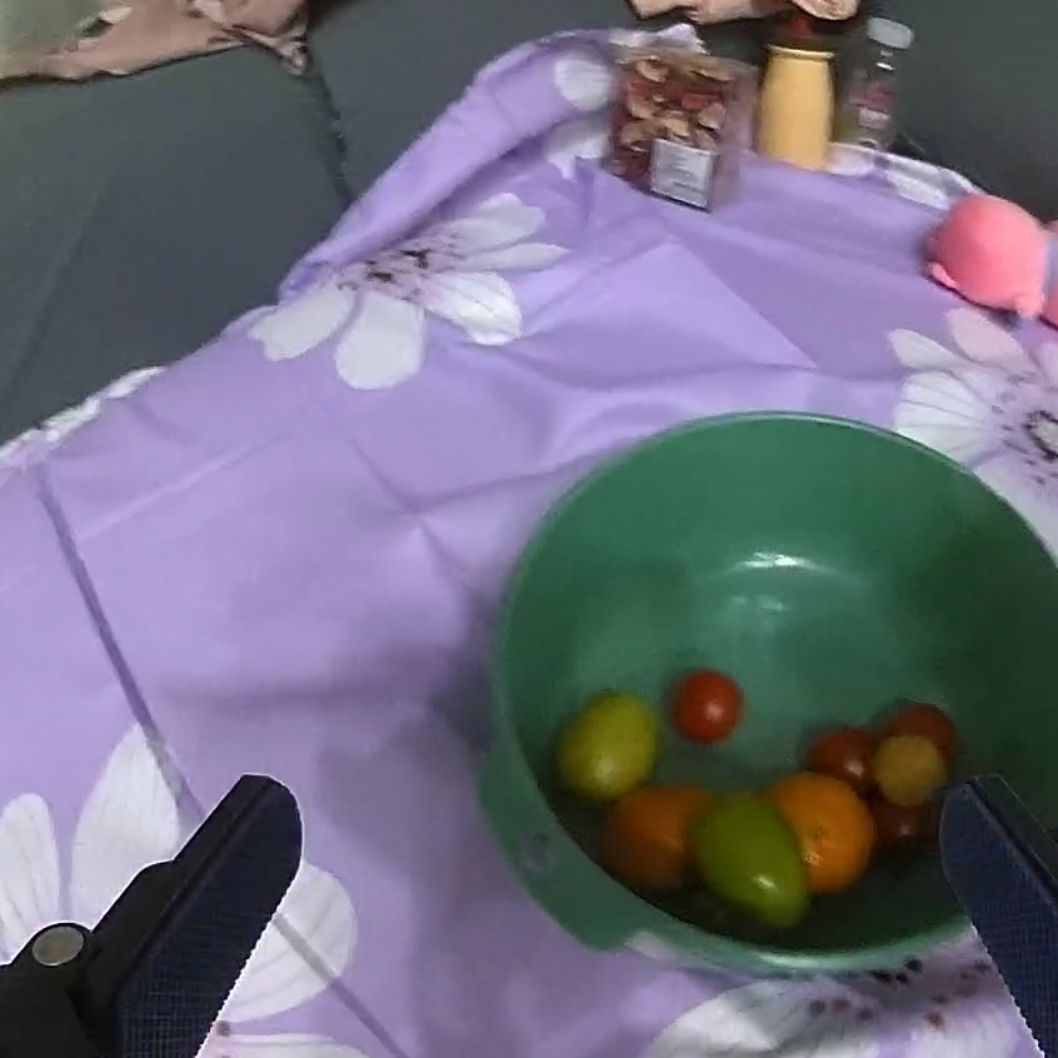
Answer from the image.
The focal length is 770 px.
Query: Taking image rows numbered from the bottom, is the row of the green oval fruit seen at (x=605, y=752) minus the row of the bottle seen at (x=869, y=98) negative or positive?
Result: negative
Query: If a crop box centered on the bottle seen at (x=869, y=98) were slid until it was centered on the green oval fruit seen at (x=605, y=752), would it slide left or right?
Result: left
Query: For someone behind the camera facing the same way, is the green bowl seen at (x=821, y=560) on their right-hand side?
Result: yes
Query: Would sliding the bottle seen at (x=869, y=98) a little rightward in the image bring it nearer to the green oval fruit seen at (x=605, y=752)?
Result: no
